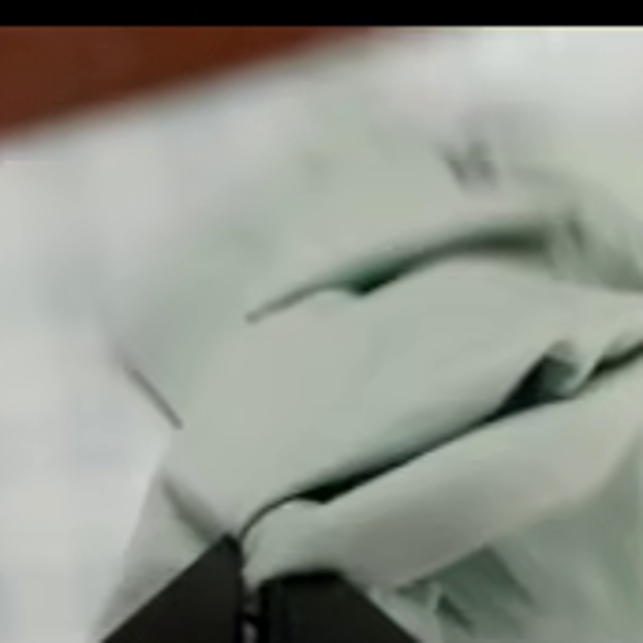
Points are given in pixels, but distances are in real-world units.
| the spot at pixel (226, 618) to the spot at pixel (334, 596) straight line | 0.020 m. |
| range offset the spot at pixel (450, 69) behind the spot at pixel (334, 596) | 0.315 m. |
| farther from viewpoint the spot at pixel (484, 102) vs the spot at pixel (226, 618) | The spot at pixel (484, 102). |
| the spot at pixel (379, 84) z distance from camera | 0.468 m. |
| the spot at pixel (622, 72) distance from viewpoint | 0.450 m. |
